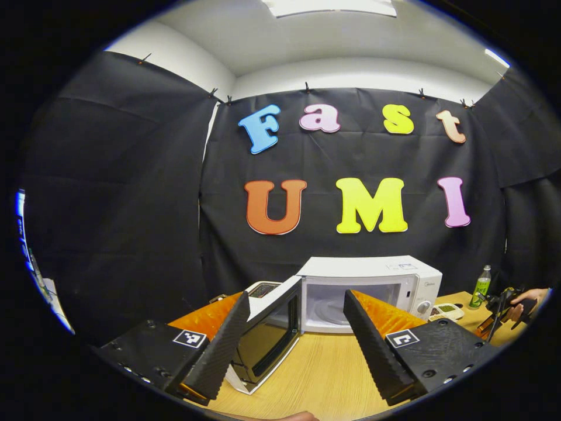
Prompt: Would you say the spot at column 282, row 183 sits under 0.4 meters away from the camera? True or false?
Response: False

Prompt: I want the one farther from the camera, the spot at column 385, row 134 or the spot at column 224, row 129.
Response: spot at column 224, row 129

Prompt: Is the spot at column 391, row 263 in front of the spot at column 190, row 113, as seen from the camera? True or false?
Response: True

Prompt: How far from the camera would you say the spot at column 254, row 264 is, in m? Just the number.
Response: 0.898

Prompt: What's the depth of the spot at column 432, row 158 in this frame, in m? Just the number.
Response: 0.697

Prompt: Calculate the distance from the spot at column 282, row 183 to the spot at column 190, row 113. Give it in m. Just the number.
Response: 0.764

